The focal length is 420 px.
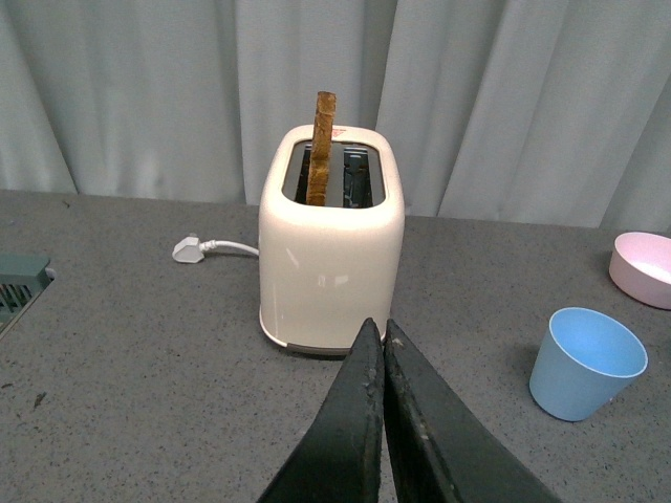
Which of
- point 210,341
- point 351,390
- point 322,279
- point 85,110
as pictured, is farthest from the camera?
point 85,110

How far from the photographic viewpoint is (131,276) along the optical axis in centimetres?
50.8

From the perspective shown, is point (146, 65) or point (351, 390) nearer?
point (351, 390)

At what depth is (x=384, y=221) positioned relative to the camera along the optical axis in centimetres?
34.0

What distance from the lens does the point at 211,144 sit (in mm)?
608

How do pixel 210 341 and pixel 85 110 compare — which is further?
pixel 85 110

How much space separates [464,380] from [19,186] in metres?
0.712

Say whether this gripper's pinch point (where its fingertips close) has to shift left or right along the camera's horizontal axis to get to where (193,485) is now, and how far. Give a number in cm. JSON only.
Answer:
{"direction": "left", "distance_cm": 11.6}

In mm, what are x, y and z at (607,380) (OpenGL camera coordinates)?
(213, -96, -324)

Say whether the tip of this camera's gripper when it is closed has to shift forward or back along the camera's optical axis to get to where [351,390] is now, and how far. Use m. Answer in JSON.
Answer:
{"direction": "back", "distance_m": 0.028}

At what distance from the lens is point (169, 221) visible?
60.8 cm

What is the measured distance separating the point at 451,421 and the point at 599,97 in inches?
24.67

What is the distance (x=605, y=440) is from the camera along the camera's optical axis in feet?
1.207

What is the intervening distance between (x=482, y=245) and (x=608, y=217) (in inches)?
9.59

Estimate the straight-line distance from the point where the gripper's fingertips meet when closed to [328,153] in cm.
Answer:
25.2

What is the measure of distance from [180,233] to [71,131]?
0.750 ft

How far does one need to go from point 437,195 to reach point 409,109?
5.81 inches

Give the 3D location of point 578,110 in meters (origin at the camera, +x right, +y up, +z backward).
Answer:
(0.326, 0.197, -0.556)

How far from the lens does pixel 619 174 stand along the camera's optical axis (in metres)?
0.614

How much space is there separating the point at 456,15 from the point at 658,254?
0.428 m

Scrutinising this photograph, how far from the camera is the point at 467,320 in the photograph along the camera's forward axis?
482mm

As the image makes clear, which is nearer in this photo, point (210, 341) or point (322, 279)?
point (322, 279)

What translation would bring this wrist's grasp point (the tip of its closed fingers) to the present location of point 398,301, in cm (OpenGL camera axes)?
(6.7, -3.1, -39.7)

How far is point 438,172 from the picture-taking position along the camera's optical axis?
0.629 meters

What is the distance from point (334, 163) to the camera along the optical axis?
421 mm

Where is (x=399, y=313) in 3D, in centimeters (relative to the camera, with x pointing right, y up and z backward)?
(7.5, -6.5, -48.2)

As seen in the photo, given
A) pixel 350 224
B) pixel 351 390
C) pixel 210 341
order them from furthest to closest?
pixel 210 341, pixel 350 224, pixel 351 390
